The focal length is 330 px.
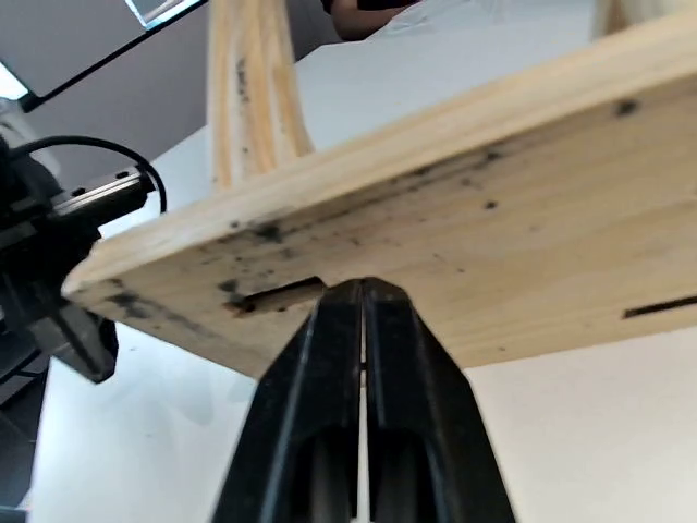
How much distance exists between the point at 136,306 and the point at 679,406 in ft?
0.699

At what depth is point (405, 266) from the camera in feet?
0.332

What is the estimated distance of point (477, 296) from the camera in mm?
120

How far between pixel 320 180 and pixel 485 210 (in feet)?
0.137

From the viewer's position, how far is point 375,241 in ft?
0.300

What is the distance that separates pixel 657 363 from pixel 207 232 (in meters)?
0.187

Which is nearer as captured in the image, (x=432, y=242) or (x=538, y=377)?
(x=432, y=242)

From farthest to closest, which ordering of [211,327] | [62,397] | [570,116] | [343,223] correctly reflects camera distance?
1. [62,397]
2. [211,327]
3. [343,223]
4. [570,116]

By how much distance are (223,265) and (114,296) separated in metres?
0.046

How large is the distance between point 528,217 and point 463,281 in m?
0.032

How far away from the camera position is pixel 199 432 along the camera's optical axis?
0.715 ft

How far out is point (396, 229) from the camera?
88 mm

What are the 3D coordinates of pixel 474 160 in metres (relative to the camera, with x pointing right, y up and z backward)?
(0.026, 0.026, -0.072)

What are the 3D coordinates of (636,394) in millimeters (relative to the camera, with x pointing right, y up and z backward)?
(120, -49, -139)

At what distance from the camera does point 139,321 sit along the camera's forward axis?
12.8 cm

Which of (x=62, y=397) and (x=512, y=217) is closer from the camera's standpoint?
(x=512, y=217)

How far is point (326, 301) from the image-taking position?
7.8 cm

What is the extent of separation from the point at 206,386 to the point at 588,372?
0.776ft

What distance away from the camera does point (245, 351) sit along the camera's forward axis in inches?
6.11

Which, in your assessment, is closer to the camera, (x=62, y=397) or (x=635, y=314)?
(x=635, y=314)

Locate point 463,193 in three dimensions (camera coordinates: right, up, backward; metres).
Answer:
(0.026, 0.020, -0.078)

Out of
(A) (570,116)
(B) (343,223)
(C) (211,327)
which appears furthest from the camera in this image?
(C) (211,327)

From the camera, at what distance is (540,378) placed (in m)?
0.159
